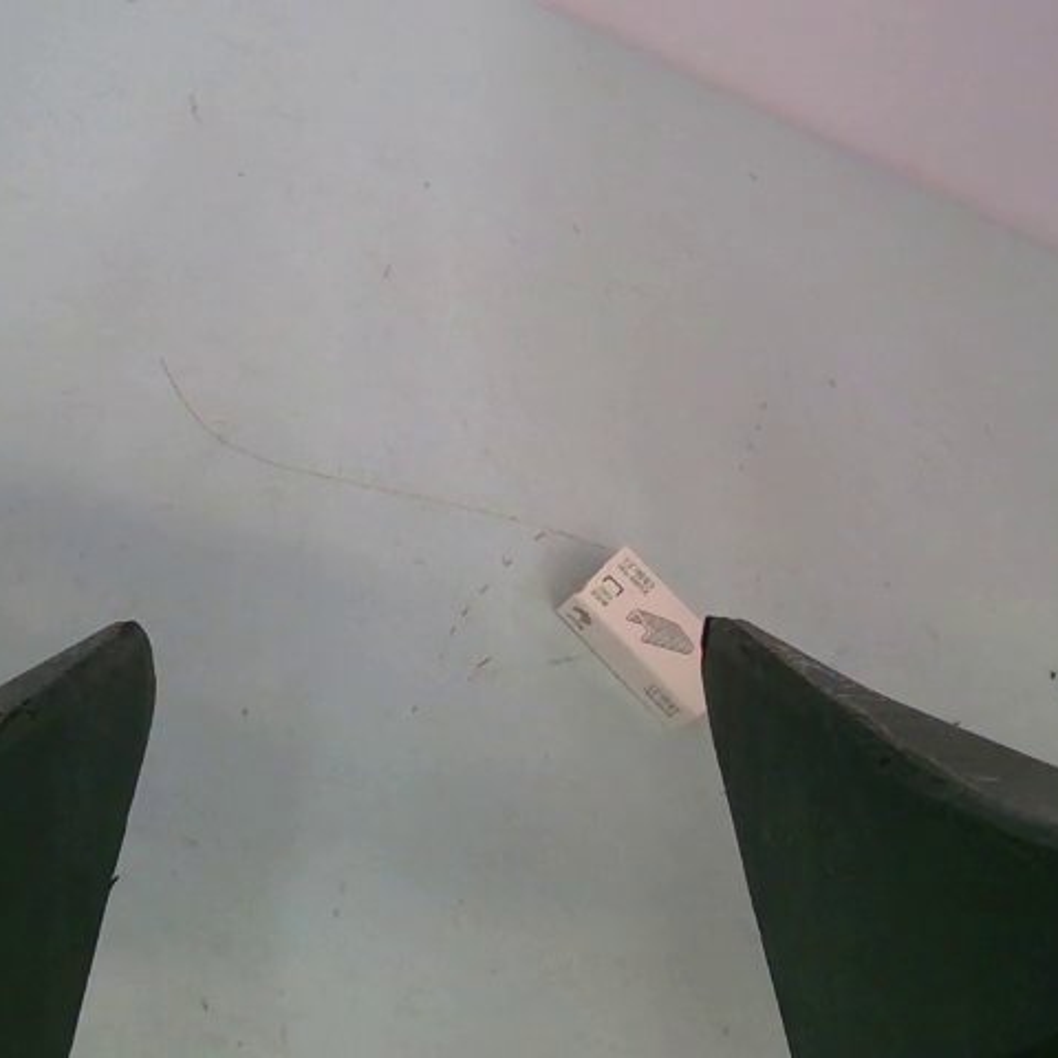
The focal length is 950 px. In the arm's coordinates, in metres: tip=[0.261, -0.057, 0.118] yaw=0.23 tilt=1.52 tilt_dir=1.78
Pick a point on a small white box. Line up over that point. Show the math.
Small white box: pixel (629, 618)
Going straight down, the gripper lands at: (258, 857)
Error right in the picture ≈ 0.106 m
Error up in the picture ≈ 0.082 m
Picture right, in the arm's axes = (cos(yaw), sin(yaw)) = (cos(0.23), sin(0.23)) = (0.974, 0.228)
Picture up, in the arm's axes = (-sin(yaw), cos(yaw)) = (-0.228, 0.974)
Move = error right × picture right + error up × picture up = 0.106 × (0.974, 0.228) + 0.082 × (-0.228, 0.974) = (0.085, 0.104) m
New position = tip + move = (0.261, -0.057) + (0.085, 0.104) = (0.346, 0.047) m
Length of the move = √(0.085² + 0.104²) = 0.134 m
Already lined up (within 0.02 m)? 0.134 ≥ 0.02, so no
